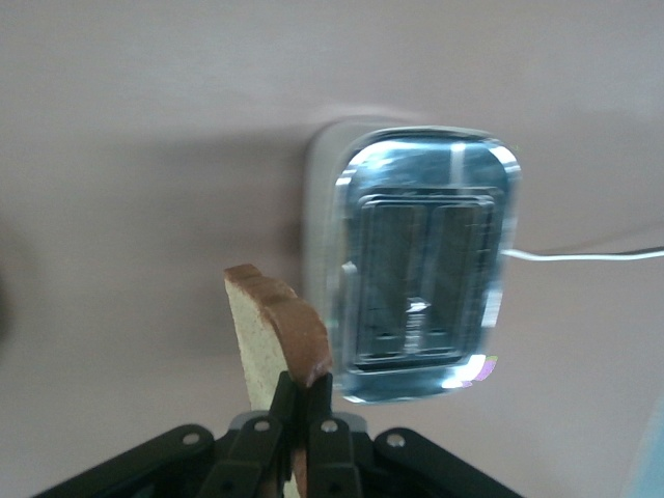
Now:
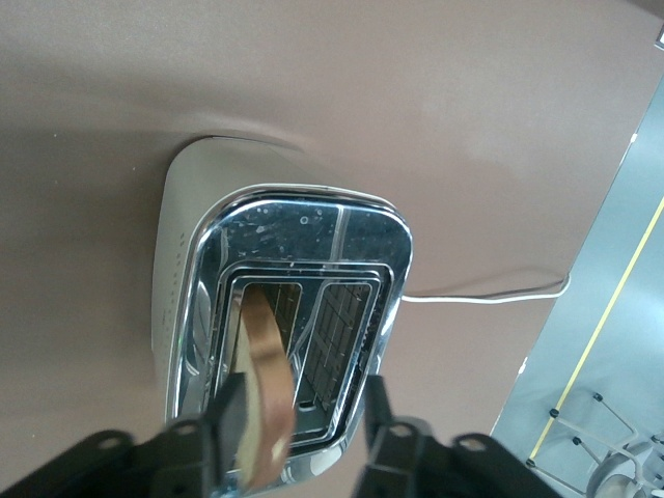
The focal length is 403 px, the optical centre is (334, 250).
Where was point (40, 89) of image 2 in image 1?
[225, 105]
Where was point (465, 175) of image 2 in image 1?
[579, 128]
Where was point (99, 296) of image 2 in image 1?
[266, 258]
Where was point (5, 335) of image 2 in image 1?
[208, 289]
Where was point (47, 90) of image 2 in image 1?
[229, 105]
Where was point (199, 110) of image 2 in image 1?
[330, 102]
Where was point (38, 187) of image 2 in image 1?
[225, 175]
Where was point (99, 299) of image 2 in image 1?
[266, 260]
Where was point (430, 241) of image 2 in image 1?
[548, 198]
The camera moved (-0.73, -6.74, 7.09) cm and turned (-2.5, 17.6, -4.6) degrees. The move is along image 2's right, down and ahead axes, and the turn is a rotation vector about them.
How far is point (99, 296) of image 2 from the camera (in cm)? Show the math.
Match in image 1: (266, 258)
Lens distortion: small
Corrected for the turn = (266, 258) rotated by (2.5, -17.6, 4.6) degrees = (127, 229)
Shift in y = 229 - 296 = -67 px
Pixels from centre = 229 - 250 = -21 px
Depth = (focal length · move down - pixels from centre · move ahead) / shift = (403 · (-6.74) - (-21) · 7.09) / (-67) = (-2716.22 - (-148.89)) / (-67) = -2567.33 / (-67) = 38.3 cm
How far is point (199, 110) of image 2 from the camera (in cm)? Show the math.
Match in image 1: (330, 102)
Lens distortion: small
Corrected for the turn = (330, 102) rotated by (2.5, -17.6, 4.6) degrees = (214, 69)
Shift in y = 69 - 110 = -41 px
Pixels from centre = 69 - 250 = -181 px
Depth = (focal length · move down - pixels from centre · move ahead) / shift = (403 · (-6.74) - (-181) · 7.09) / (-41) = (-2716.22 - (-1283.29)) / (-41) = -1432.93 / (-41) = 34.9 cm
